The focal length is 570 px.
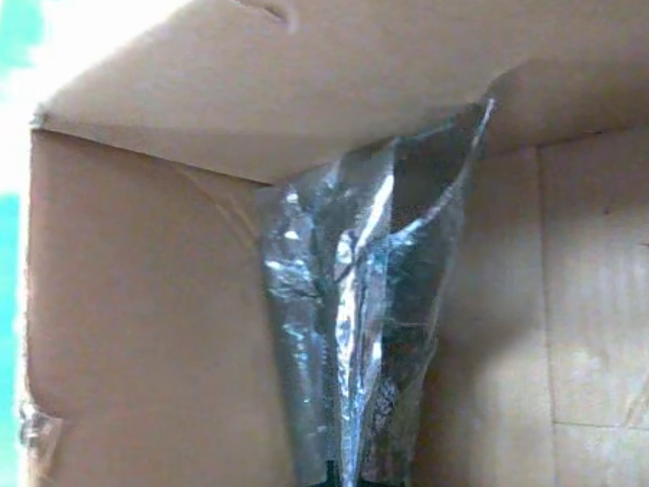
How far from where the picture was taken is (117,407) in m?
0.21

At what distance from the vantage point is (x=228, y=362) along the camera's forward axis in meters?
0.25

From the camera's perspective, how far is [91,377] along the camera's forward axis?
20.3 cm

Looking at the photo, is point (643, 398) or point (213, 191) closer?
point (643, 398)

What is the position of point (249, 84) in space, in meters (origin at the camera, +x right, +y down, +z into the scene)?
(-0.023, -0.048, 0.172)

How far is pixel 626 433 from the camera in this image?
19.3 centimetres

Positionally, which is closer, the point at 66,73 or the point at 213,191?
the point at 66,73

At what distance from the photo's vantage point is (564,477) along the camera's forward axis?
0.20 m

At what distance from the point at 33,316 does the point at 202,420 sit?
8.3 cm

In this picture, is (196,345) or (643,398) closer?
(643,398)

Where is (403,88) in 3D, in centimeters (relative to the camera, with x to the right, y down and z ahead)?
(2.4, -4.8, 17.8)

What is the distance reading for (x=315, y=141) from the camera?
0.723ft

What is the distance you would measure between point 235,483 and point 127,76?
0.575 feet

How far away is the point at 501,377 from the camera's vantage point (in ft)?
0.73

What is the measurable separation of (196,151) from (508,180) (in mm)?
128

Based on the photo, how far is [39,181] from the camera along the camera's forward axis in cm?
19.8

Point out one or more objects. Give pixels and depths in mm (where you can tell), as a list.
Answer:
- box wall (153, 361): 223 mm
- crinkly bag (361, 288)

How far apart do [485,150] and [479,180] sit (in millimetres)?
13
